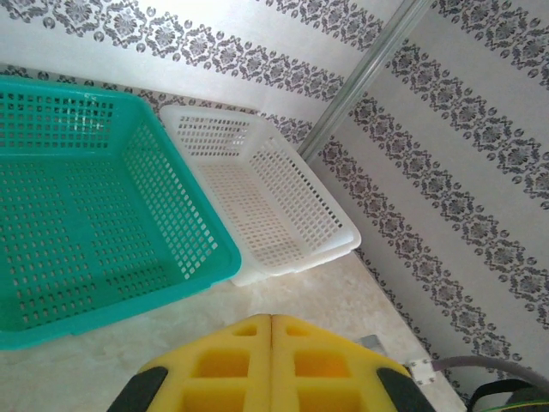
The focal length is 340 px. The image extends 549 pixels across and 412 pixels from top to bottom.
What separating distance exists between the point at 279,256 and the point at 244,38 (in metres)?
0.386

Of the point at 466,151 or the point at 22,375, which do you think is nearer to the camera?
the point at 22,375

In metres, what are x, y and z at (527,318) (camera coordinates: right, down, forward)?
(0.454, 0.193, 0.585)

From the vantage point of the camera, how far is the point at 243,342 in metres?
0.075

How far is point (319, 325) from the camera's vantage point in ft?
1.812

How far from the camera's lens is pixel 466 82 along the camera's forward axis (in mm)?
635

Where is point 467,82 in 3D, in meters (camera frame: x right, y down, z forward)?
(0.376, -0.239, 0.633)

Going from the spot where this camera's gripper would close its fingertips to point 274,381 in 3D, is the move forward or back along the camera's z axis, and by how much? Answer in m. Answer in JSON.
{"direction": "back", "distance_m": 0.033}

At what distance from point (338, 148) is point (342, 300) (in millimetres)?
405

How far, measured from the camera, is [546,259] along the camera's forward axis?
1.843 feet

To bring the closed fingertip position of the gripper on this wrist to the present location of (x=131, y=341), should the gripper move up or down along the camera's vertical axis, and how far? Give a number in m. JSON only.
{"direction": "down", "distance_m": 0.120}

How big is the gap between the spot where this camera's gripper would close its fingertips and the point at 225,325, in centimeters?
39.8

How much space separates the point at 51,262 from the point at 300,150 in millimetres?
658

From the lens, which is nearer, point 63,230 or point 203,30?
point 63,230

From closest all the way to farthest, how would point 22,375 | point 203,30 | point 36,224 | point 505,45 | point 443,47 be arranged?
point 22,375, point 36,224, point 203,30, point 505,45, point 443,47

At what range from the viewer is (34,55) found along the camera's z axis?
447 millimetres

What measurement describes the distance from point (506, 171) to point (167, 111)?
602 millimetres

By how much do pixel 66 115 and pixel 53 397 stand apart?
368mm

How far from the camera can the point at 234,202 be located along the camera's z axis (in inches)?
25.42

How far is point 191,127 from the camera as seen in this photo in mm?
617

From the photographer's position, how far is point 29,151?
0.480 m

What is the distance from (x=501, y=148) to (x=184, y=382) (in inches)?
27.82

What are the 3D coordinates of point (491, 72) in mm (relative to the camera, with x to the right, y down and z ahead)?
(403, -246, 603)

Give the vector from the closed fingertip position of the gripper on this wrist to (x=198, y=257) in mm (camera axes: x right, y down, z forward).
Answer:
(-94, 31, 357)

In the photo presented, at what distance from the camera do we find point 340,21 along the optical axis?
2.135 feet

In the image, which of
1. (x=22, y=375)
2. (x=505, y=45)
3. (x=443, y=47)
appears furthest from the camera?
(x=443, y=47)

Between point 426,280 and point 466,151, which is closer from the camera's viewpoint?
point 466,151
